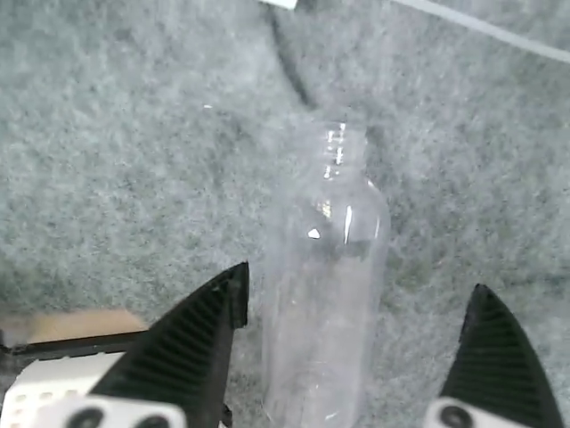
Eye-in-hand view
how far away is the bare bottle seen at (325, 295) from the camera in this shot
Report lengths in centimetres.
16.7
Find the depth of the spot at (538, 65). Report lengths in centimetres.
14.1
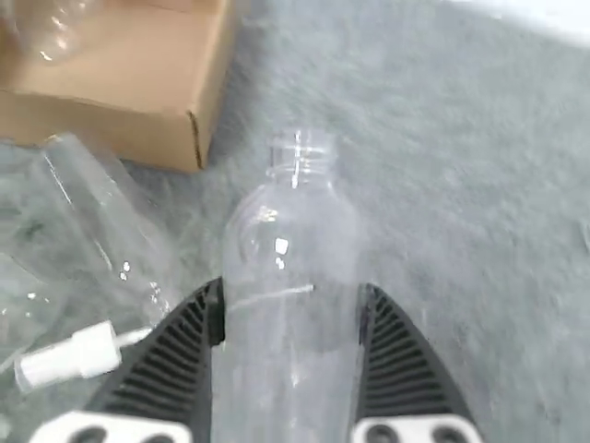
how far away is the spot at (504, 140) from the camera in this shot
Report lengths in centimetres.
31.5
Find the depth of the spot at (548, 197). Report lengths in centimetres.
29.7
